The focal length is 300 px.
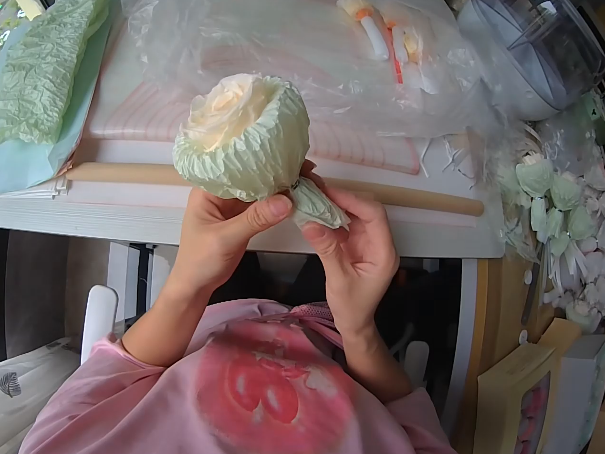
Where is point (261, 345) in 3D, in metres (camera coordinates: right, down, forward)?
(-0.049, 0.153, 0.356)

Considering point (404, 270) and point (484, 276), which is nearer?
point (484, 276)

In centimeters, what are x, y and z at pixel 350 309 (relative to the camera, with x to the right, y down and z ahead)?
(4.0, 6.5, 22.6)

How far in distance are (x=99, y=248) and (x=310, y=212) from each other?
0.994 m

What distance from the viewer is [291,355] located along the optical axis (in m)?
0.354

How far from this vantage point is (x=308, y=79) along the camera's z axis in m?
0.289

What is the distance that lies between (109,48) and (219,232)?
323 millimetres

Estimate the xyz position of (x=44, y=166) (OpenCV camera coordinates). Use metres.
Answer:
(-0.276, -0.067, 0.223)

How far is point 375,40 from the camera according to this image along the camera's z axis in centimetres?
34.5

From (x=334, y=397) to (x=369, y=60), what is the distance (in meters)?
0.403

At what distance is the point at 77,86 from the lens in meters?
0.257

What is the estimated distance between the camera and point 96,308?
35.1 centimetres

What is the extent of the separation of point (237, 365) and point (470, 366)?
35.8cm

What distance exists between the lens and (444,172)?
1.140ft

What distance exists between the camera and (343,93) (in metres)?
0.281

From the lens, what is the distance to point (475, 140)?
1.149 feet

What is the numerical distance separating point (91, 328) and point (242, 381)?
28.3cm

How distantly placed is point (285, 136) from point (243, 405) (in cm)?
21.0

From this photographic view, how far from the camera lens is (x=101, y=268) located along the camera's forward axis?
888 millimetres
